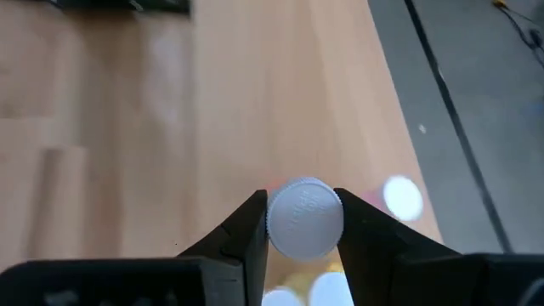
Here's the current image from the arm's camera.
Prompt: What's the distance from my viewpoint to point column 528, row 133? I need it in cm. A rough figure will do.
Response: 181 centimeters

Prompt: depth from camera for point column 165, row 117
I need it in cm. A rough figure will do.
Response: 36 centimeters

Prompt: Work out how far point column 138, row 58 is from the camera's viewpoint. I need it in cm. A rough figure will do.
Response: 38 centimeters

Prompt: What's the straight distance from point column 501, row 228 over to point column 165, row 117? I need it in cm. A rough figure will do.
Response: 181 centimeters

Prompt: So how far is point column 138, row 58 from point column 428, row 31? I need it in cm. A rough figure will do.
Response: 213 centimeters

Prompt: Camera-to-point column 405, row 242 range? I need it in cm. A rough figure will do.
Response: 6 centimeters

